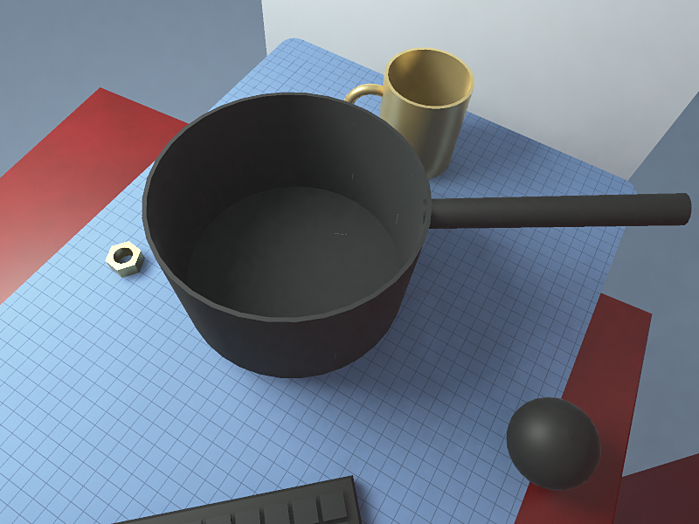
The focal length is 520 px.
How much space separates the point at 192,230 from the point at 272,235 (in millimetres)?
70

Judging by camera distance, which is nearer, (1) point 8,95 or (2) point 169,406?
(2) point 169,406

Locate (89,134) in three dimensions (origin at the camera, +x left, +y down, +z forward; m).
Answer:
(0.267, -0.130, 0.532)

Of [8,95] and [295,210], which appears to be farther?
[8,95]

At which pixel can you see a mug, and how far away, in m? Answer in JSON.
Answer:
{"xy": [426, 87], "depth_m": 0.516}

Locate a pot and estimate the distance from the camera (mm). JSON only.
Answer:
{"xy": [319, 227], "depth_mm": 482}

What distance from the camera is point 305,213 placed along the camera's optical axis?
489 millimetres

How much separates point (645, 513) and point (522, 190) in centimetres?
49.7

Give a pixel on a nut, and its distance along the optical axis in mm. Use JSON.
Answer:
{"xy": [122, 252], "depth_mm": 455}

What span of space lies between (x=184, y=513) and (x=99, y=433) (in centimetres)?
9.3

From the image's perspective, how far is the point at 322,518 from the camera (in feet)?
1.15

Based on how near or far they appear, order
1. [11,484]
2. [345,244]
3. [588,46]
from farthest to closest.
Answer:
1. [588,46]
2. [345,244]
3. [11,484]

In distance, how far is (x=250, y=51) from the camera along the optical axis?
1.74 meters

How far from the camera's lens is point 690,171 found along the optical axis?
5.141 feet

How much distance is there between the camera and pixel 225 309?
31.4 centimetres

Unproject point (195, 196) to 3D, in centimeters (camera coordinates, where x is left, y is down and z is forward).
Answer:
(13.0, -5.6, 43.6)

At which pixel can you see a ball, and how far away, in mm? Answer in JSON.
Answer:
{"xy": [553, 444], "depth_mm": 338}

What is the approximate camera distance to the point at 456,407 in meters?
0.41

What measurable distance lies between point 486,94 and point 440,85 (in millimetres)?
297

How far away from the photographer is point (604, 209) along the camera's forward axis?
0.34 m

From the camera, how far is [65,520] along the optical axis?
1.158 ft
